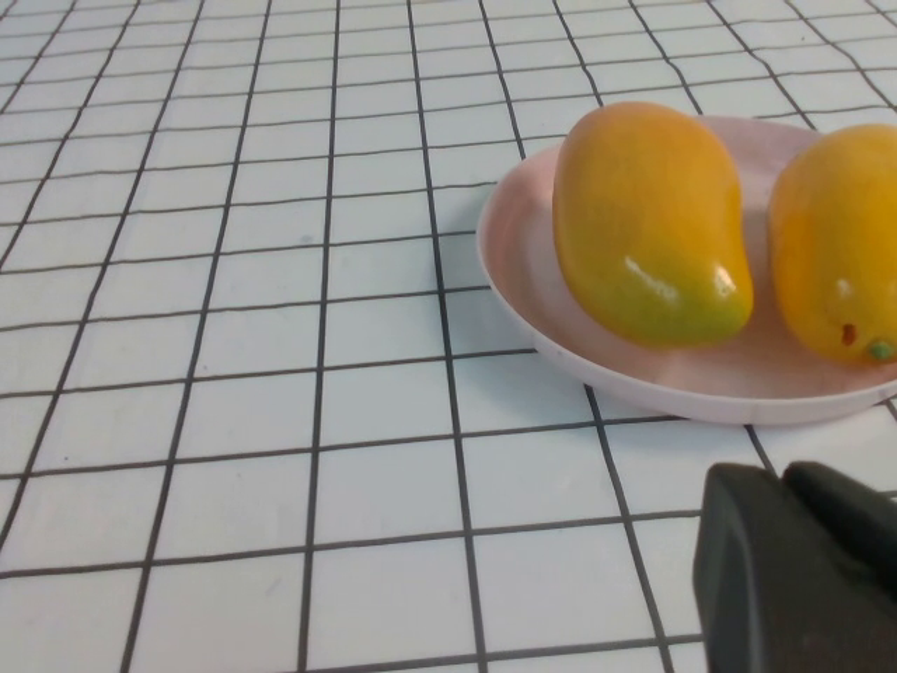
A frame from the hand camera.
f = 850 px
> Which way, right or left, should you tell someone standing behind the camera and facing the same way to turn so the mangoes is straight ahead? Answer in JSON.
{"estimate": "right"}
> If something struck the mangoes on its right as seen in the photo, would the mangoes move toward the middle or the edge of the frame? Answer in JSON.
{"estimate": "the middle"}
